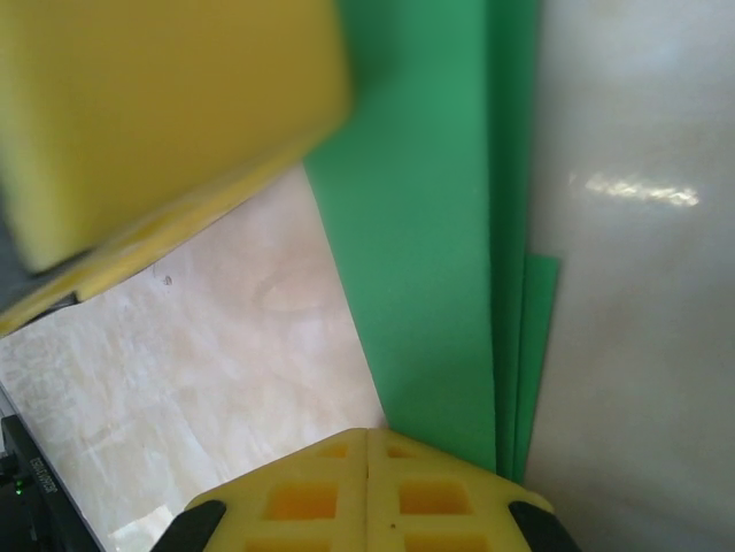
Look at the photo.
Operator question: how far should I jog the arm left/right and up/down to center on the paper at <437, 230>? 0.4 inches to the right, 1.9 inches up
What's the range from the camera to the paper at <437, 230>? 2.9 inches
